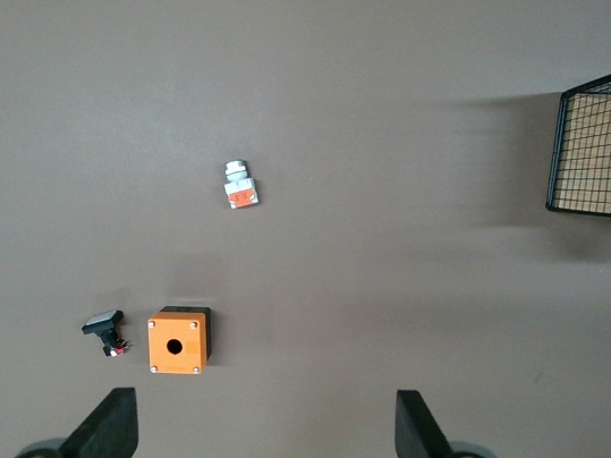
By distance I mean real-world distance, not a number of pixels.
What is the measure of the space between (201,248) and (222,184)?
9.8 cm

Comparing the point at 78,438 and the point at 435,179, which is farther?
the point at 435,179

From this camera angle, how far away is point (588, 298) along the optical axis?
628 mm

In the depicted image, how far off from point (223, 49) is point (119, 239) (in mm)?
306

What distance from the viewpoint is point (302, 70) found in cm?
60.2

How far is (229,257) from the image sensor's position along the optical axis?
2.075ft

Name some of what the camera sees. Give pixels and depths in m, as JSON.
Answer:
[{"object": "short white-and-orange block", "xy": [239, 183], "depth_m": 0.595}]

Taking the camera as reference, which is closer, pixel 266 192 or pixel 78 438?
pixel 78 438

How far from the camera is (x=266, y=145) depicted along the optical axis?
2.015 feet

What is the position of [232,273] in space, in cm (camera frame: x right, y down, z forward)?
(-10.6, 6.5, 63.5)

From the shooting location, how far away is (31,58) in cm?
60.7

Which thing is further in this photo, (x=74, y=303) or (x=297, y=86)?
(x=74, y=303)

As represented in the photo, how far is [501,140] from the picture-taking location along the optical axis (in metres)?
0.607

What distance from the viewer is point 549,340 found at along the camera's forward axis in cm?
63.7

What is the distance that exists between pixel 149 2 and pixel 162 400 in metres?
0.574

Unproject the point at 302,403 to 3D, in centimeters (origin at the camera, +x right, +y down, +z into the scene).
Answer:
(-0.5, 26.4, 65.5)

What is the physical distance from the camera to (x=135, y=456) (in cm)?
67.1

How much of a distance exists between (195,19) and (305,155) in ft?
0.769
